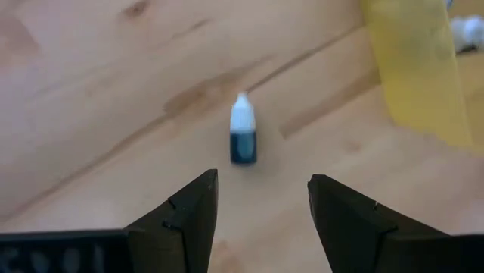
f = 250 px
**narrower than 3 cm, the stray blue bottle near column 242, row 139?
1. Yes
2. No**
1

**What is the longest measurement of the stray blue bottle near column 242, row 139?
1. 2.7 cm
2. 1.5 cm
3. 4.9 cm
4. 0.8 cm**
3

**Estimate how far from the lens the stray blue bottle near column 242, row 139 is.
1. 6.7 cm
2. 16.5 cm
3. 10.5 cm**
2

